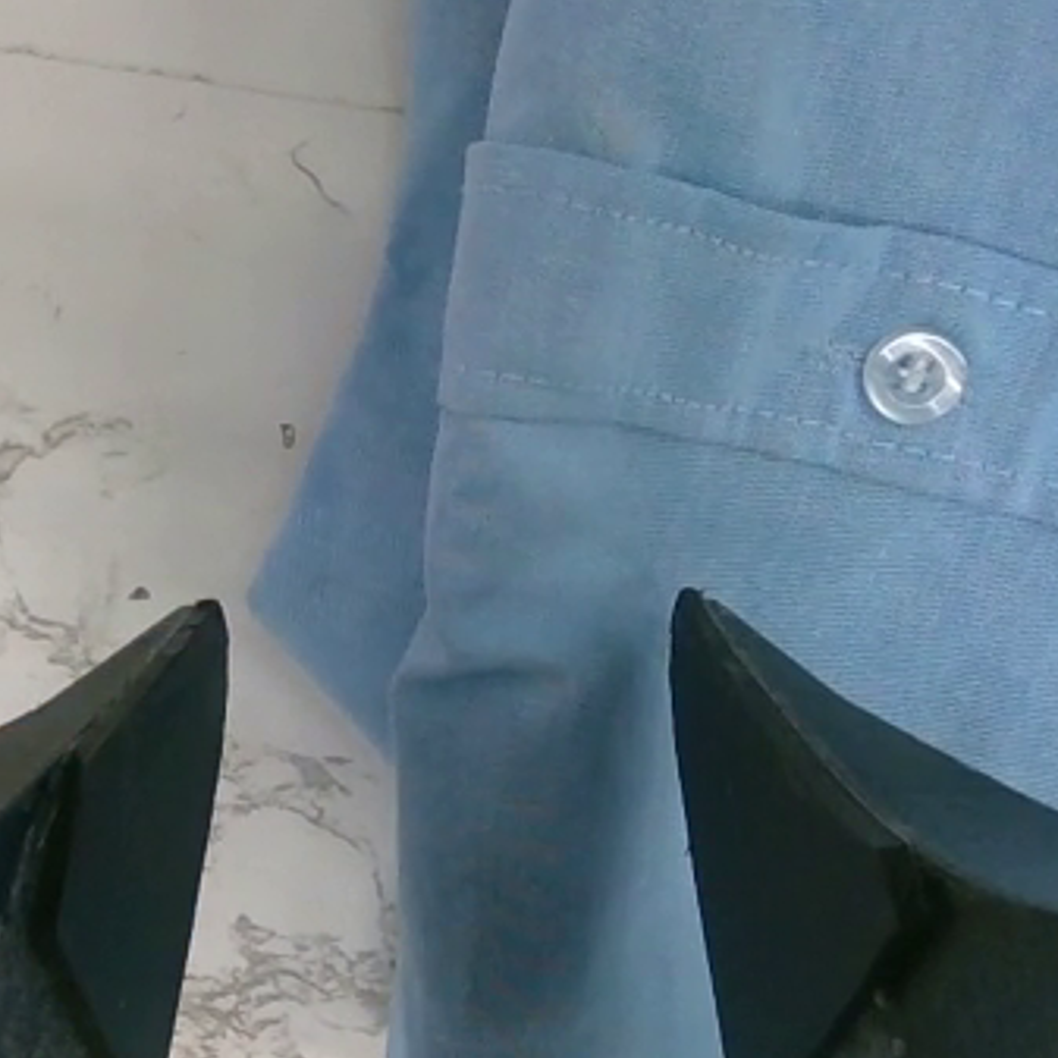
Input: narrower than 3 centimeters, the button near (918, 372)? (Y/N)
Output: Y
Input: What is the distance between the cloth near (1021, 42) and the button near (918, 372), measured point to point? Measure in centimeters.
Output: 3.9
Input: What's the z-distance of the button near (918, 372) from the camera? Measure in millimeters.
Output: 143
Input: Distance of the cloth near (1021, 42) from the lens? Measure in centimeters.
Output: 13.8
